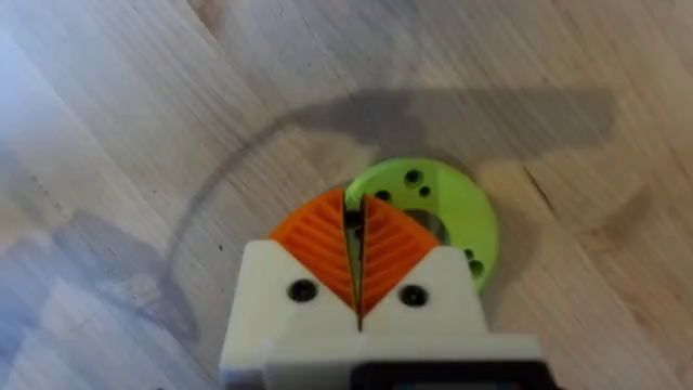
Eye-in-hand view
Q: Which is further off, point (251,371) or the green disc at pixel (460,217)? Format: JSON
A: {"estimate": "green disc at pixel (460,217)"}
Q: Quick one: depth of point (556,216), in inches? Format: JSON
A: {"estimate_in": 8.6}
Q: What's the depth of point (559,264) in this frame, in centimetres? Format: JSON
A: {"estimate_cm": 22.3}
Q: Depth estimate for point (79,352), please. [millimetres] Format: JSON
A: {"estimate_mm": 250}
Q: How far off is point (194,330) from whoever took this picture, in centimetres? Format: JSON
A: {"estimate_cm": 24.3}
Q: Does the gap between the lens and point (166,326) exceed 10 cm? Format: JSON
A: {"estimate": true}
